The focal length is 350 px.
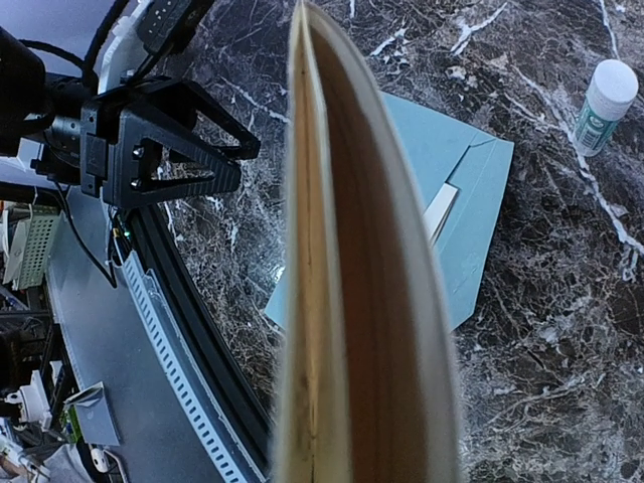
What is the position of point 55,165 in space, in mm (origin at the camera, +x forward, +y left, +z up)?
(365, 343, 103)

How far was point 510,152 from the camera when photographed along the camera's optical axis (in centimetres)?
20.6

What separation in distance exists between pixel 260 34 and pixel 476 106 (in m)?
0.26

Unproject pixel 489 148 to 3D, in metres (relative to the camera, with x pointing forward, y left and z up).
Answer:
(0.215, -0.124, 0.066)

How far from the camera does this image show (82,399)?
525mm

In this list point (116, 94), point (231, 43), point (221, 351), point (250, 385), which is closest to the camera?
point (116, 94)

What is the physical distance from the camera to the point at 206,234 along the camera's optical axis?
365 millimetres

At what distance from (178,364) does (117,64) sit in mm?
333

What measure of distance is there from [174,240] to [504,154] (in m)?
0.36

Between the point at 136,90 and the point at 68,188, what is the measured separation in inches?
24.77

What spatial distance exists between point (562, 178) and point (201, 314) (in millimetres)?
361

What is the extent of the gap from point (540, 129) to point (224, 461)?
441 mm

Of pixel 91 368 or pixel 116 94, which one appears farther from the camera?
pixel 91 368

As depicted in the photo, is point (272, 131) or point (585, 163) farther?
point (272, 131)

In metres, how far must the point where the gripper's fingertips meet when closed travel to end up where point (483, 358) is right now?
0.17

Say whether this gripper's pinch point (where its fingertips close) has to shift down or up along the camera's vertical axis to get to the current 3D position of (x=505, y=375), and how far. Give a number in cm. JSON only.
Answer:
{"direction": "down", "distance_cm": 4.0}

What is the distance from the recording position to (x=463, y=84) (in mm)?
227

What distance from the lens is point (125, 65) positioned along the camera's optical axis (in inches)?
7.01

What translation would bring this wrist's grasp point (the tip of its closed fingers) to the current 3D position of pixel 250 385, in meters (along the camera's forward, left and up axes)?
(0.227, 0.063, -0.091)

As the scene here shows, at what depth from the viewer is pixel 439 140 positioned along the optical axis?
235 mm

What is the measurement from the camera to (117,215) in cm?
48.5

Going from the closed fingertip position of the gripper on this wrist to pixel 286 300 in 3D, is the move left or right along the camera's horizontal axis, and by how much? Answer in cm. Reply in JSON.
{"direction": "left", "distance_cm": 2.3}

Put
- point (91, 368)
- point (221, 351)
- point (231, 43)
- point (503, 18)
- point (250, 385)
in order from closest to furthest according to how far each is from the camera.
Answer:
point (503, 18) → point (250, 385) → point (221, 351) → point (231, 43) → point (91, 368)

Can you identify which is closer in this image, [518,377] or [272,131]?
[518,377]

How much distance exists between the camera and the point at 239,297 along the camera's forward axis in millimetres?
332

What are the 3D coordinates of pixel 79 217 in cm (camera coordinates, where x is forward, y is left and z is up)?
(59.0, 47.1, 5.0)

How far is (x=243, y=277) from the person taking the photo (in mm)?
332
